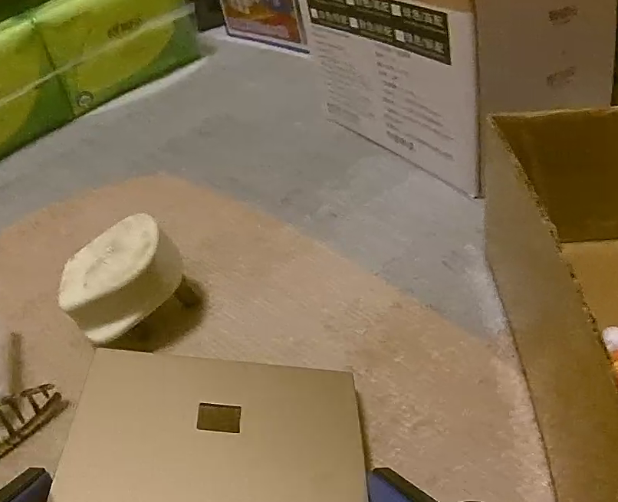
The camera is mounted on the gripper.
[INFO] larger camera distance the spot at column 66, row 497 or the spot at column 225, row 378: spot at column 225, row 378
[INFO] closest between the spot at column 484, row 465 and the spot at column 595, row 204: spot at column 484, row 465
[INFO] depth order the spot at column 535, row 429 vs the spot at column 308, row 319 - farther: spot at column 308, row 319
[INFO] straight-line distance the spot at column 66, row 497 to the spot at column 308, row 319 (cm): 12.7
[INFO] the spot at column 317, row 492 range from camera (cm): 12.4
[INFO] Distance (the spot at column 225, row 378, the spot at column 317, row 492) (cm): 4.1
[INFO] the spot at column 484, row 465–the spot at column 595, row 204 distance (cm): 12.2
